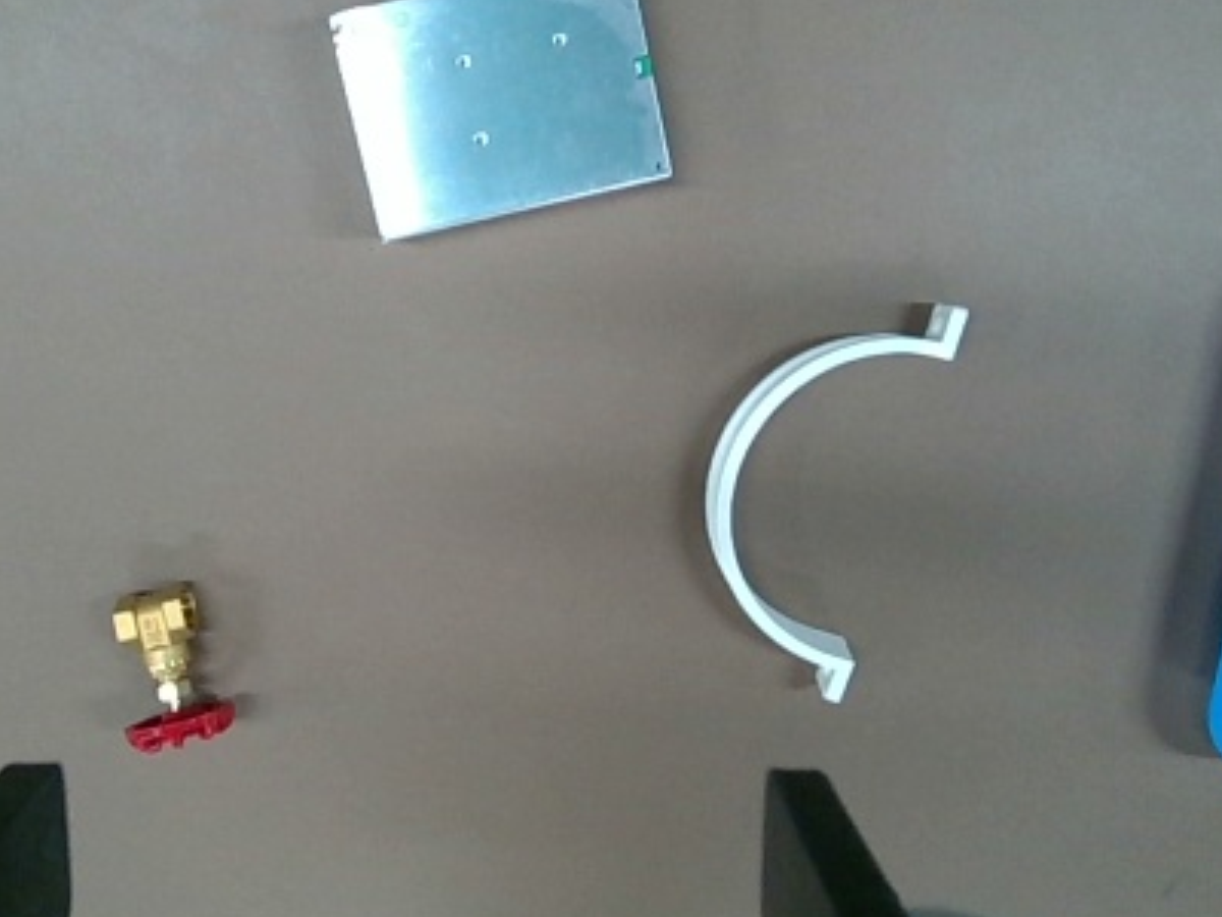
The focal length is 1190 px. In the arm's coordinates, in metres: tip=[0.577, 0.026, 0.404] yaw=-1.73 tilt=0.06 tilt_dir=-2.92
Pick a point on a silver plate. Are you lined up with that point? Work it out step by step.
Silver plate: pixel (502, 96)
Where the gripper would land: (448, 392)
Error right in the image ≈ 0.028 m
Error up in the image ≈ 0.134 m
Image right, in the arm's axes = (cos(yaw), sin(yaw)) = (cos(-1.73), sin(-1.73)) = (-0.159, -0.987)
Image up, in the arm's axes = (-sin(yaw), cos(yaw)) = (0.987, -0.159)
Move = error right × image right + error up × image up = 0.028 × (-0.159, -0.987) + 0.134 × (0.987, -0.159) = (0.128, -0.049) m
Target = tip + move = (0.577, 0.026) + (0.128, -0.049) = (0.705, -0.023) m
Length of the move = √(0.128² + (-0.049)²) = 0.137 m
Lined up (within 0.02 m)? 0.137 ≥ 0.02, so no
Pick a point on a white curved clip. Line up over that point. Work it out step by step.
White curved clip: pixel (817, 646)
Where the gripper would land: (448, 392)
Error right in the image ≈ 0.175 m
Error up in the image ≈ -0.126 m
Image right, in the arm's axes = (cos(yaw), sin(yaw)) = (cos(-1.73), sin(-1.73)) = (-0.159, -0.987)
Image up, in the arm's axes = (-sin(yaw), cos(yaw)) = (0.987, -0.159)
Move = error right × image right + error up × image up = 0.175 × (-0.159, -0.987) + (-0.126) × (0.987, -0.159) = (-0.152, -0.153) m
Target = tip + move = (0.577, 0.026) + (-0.152, -0.153) = (0.425, -0.127) m
Length of the move = √((-0.152)² + (-0.153)²) = 0.216 m
Already lined up (within 0.02 m)? 0.216 ≥ 0.02, so no
